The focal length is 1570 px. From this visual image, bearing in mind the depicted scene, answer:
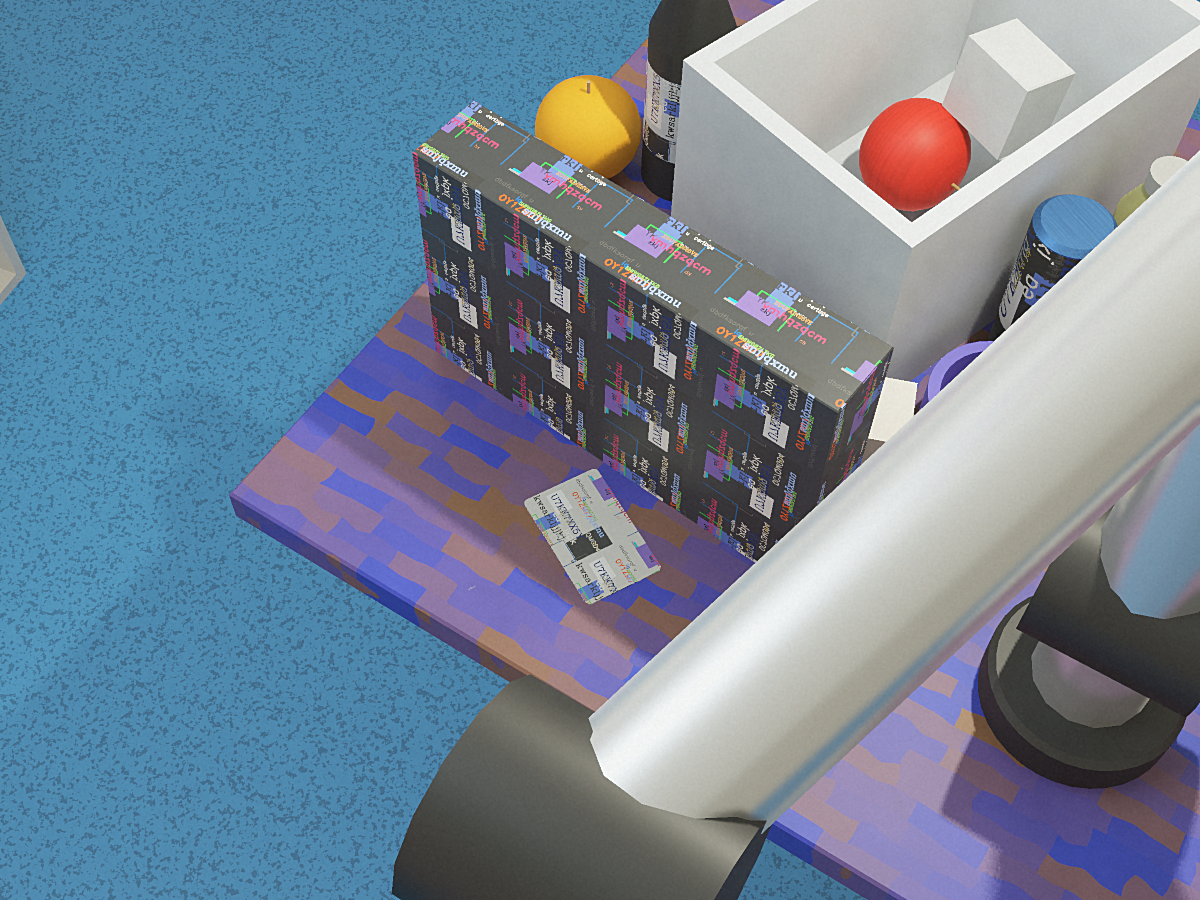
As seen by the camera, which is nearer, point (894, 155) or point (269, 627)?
point (894, 155)

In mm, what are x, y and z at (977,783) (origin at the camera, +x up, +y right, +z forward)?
(-193, 219, 908)

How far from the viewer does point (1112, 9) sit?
107.1 centimetres

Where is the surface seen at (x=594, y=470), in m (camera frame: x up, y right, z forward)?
(-0.013, -0.004, 1.021)

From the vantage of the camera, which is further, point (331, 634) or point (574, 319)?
point (331, 634)

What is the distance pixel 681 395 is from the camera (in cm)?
90.4

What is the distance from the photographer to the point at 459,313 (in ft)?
3.320

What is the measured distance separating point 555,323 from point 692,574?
18.0cm

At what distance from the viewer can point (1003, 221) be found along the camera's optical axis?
97.9 centimetres

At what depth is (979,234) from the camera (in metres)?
0.966

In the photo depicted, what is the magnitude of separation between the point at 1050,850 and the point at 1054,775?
0.138 feet

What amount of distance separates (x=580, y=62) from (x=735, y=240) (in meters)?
1.527

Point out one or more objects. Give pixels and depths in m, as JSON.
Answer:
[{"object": "box", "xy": [640, 334], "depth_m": 0.887}, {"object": "block", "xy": [1007, 87], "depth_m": 1.039}]

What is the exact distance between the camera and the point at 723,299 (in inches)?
33.64

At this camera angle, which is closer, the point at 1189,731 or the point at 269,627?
the point at 1189,731

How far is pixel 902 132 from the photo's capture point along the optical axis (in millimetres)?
1087

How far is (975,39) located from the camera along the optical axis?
1049 millimetres

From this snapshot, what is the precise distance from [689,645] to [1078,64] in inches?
29.95
